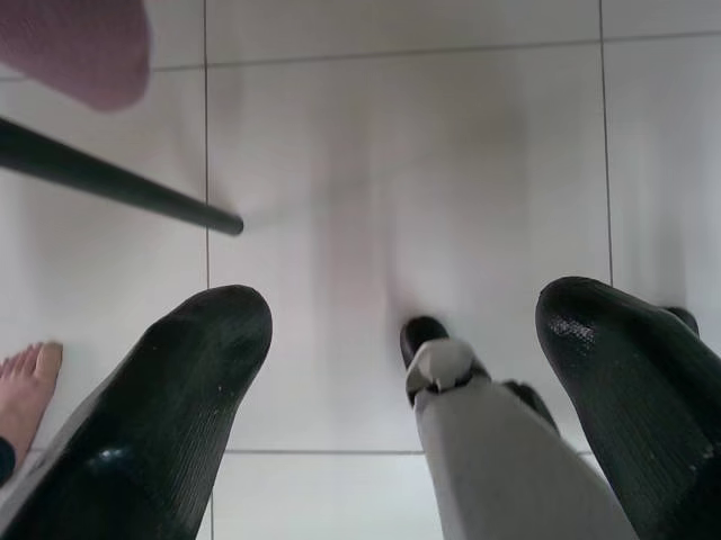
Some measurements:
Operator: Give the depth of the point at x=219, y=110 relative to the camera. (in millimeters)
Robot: Around 710 millimeters
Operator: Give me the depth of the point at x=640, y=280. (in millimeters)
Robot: Around 638 millimeters
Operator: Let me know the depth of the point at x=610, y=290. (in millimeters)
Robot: Around 89 millimeters
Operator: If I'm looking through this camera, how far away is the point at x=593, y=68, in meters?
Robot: Around 0.651 meters
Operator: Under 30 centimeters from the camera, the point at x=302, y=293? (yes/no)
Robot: No
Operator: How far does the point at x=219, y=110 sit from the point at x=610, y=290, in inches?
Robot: Around 28.5 inches
